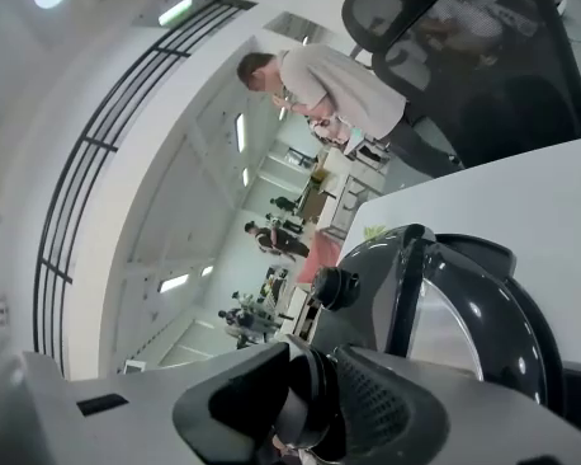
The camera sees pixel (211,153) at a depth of 11.2 feet.
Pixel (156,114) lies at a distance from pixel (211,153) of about 4.7 feet.
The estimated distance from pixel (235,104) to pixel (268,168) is 5.7 feet.
